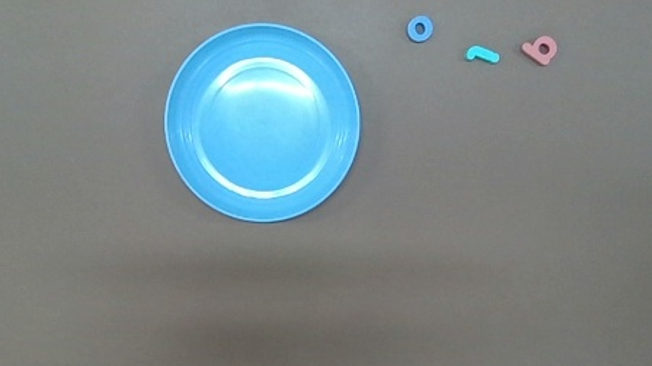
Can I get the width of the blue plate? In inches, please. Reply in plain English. Somewhere near 7.8 inches.
